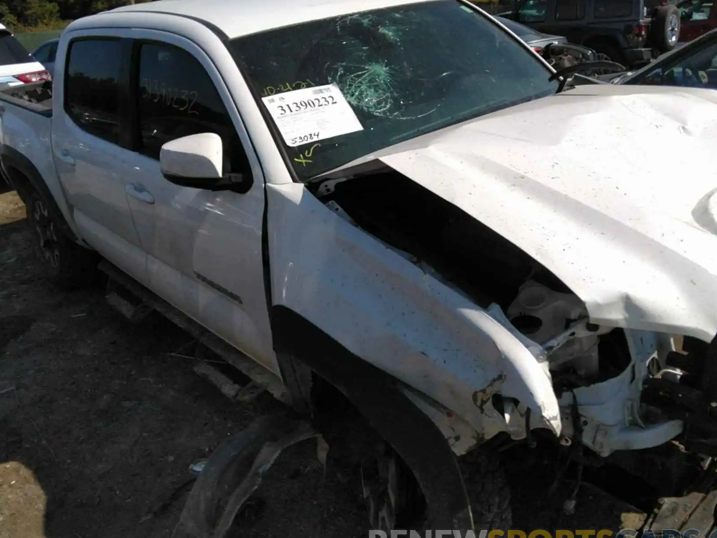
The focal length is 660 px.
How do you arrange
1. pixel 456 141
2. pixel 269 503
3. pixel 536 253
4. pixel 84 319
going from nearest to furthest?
pixel 536 253
pixel 456 141
pixel 269 503
pixel 84 319

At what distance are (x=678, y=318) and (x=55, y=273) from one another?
4.49 meters

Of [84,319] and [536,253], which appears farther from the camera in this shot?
[84,319]

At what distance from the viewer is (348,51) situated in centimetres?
273

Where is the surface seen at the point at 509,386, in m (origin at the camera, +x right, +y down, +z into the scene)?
(0.38, 0.30, 1.67)

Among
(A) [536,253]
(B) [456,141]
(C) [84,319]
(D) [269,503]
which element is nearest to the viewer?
(A) [536,253]

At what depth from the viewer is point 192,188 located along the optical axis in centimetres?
271

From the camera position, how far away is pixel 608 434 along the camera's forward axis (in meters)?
1.80

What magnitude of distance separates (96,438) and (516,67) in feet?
9.21

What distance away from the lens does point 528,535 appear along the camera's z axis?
252cm

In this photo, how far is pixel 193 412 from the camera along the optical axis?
3531mm

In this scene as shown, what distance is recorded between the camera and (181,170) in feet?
7.78

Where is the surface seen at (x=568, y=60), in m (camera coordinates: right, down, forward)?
(1.96, -1.94, 6.07)

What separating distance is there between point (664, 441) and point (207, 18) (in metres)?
2.34

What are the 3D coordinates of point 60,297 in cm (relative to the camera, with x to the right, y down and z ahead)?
(-223, 21, 503)

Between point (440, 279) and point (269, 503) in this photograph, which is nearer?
point (440, 279)

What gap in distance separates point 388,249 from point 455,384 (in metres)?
0.46

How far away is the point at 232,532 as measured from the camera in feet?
8.93

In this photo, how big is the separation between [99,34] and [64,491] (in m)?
2.30

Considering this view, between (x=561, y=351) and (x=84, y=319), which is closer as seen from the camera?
(x=561, y=351)

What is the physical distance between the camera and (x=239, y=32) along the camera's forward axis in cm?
264

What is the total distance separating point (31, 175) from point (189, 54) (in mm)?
2279

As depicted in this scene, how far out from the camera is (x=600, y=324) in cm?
169
